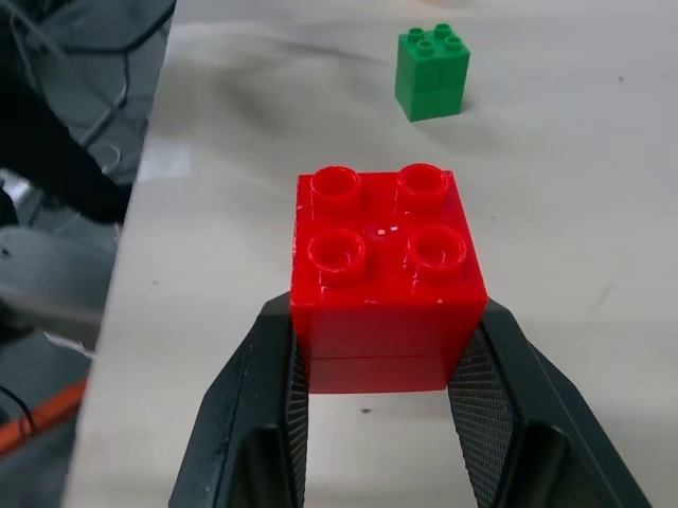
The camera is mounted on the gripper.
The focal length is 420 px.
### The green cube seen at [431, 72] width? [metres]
0.039 metres.

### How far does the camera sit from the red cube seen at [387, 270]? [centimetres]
6.9 centimetres.

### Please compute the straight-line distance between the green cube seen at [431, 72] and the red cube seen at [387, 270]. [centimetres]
18.5 centimetres.

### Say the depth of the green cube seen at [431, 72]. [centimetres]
22.0 centimetres.

